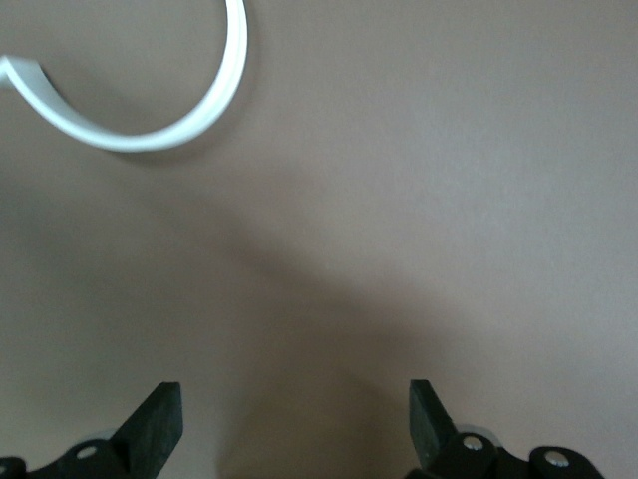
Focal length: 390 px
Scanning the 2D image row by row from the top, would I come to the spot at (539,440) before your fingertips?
No.
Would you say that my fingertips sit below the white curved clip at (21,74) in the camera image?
Yes.
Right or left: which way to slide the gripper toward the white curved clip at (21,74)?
Pretty sure it's left.
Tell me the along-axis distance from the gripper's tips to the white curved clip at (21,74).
About 10.5 centimeters, forward only.
